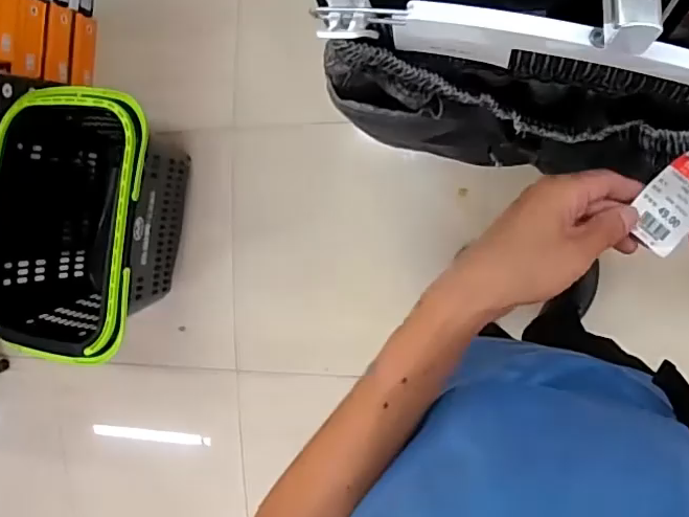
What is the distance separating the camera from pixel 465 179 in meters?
1.43

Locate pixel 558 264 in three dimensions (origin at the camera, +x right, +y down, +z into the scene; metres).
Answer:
(0.133, 0.002, 0.385)

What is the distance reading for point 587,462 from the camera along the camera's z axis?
1.035 feet

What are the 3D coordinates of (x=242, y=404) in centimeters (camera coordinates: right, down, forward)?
(-26.9, 37.2, 162.4)

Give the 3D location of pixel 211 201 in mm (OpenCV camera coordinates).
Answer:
(-338, -148, 1616)

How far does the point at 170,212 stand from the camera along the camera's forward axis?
4.793 ft

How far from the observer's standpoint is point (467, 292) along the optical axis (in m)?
0.38

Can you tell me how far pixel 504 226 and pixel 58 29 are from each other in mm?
1538

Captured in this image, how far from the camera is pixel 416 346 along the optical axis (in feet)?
1.26

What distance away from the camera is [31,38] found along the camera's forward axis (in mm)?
1417

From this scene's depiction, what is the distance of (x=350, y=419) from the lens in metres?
0.39

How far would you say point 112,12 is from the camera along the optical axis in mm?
1785

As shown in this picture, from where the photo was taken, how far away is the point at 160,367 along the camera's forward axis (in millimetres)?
1674

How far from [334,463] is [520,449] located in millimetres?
124
